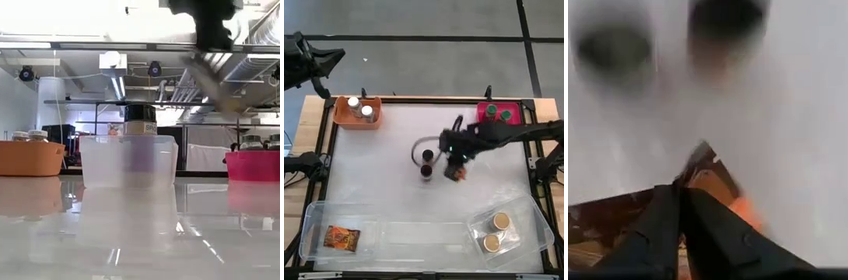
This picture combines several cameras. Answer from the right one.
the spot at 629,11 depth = 26.8 centimetres
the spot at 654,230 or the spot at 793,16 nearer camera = the spot at 654,230
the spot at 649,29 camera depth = 27.0 centimetres
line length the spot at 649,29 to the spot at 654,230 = 22.8 centimetres
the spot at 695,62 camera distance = 27.3 centimetres
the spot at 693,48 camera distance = 27.3 centimetres
